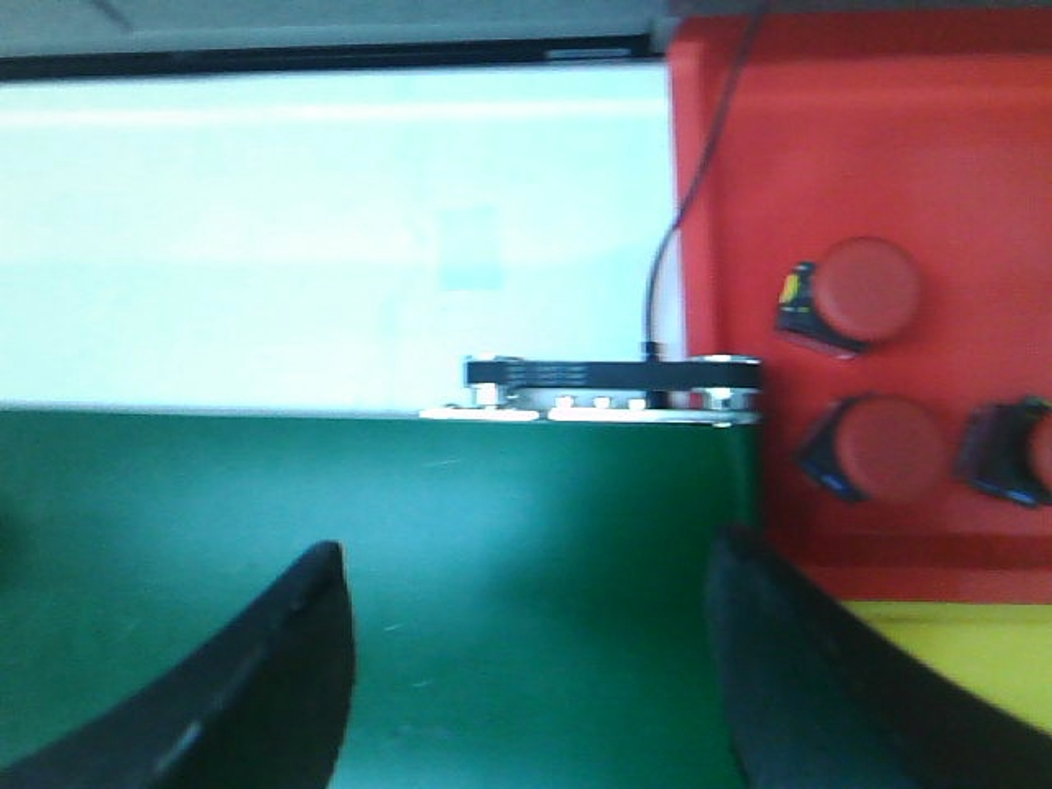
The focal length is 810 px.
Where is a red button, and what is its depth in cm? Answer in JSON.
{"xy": [867, 280], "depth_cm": 28.8}
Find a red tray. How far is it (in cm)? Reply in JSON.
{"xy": [896, 127], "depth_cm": 36.8}
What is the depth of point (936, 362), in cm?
35.5
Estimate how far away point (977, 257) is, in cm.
35.9
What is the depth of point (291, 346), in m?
0.385
